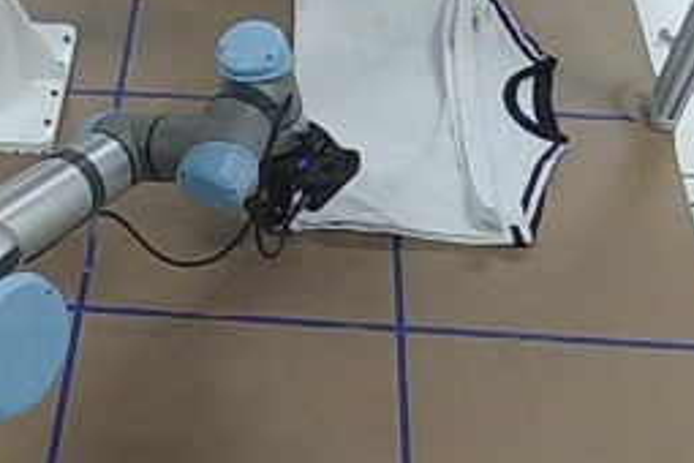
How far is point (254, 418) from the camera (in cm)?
116.5
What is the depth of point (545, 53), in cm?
154.8
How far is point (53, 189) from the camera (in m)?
1.00
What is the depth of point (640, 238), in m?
1.33
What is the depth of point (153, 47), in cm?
155.2
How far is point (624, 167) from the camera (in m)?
1.40
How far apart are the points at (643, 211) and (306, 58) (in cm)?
52.8
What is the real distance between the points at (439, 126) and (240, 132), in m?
0.51
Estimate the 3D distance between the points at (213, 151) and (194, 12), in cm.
67.5
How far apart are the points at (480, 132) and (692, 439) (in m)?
0.52
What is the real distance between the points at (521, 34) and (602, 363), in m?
0.61
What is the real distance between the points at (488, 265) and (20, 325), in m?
0.75
